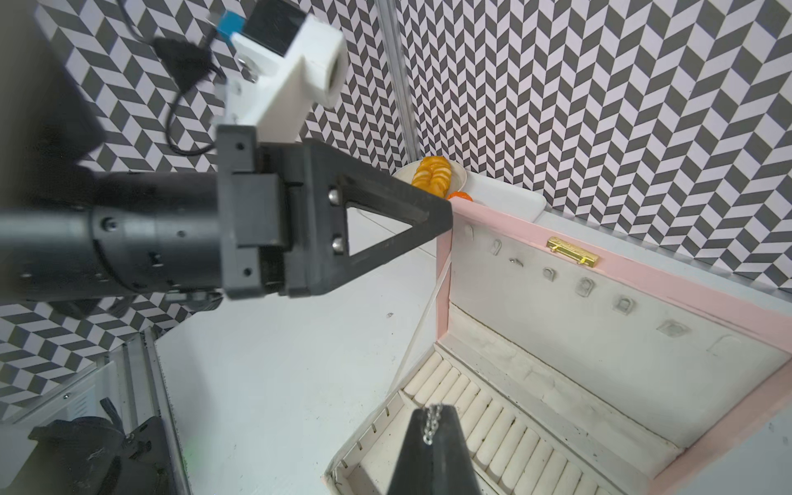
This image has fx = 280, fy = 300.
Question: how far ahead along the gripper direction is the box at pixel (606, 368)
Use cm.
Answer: 9.7 cm.

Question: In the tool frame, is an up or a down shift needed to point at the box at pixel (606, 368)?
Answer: Down.

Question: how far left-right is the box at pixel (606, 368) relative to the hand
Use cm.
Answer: Right: 14.9 cm.

